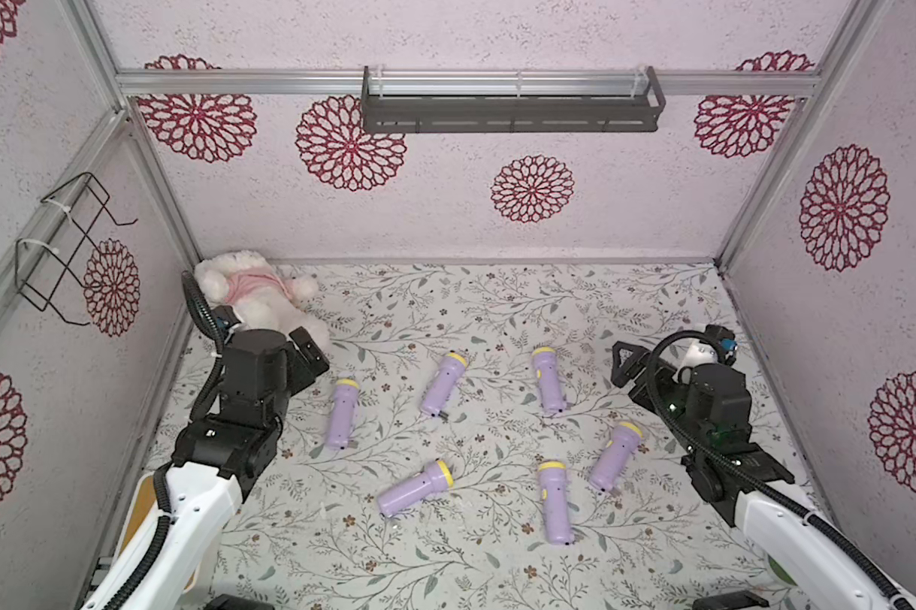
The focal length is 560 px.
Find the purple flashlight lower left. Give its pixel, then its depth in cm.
(440, 477), 88.5 cm
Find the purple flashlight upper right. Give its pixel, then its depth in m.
(545, 360), 1.026 m
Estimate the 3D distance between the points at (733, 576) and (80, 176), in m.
1.14
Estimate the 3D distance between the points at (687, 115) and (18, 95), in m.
1.05
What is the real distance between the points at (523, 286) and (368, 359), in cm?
36.9
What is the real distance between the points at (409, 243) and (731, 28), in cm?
70.8
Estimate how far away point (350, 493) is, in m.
0.91
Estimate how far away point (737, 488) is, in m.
0.58
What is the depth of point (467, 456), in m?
0.95
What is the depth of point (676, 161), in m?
1.09
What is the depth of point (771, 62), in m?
0.94
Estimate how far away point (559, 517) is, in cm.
85.6
